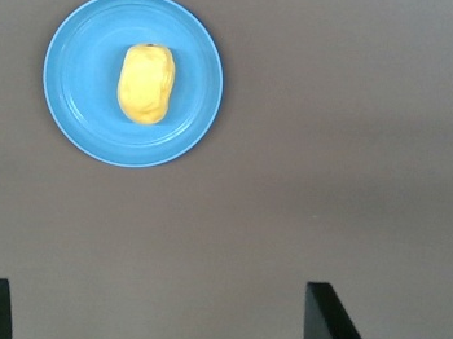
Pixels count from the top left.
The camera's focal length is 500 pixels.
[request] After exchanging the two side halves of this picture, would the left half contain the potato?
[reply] No.
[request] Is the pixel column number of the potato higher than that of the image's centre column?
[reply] No.
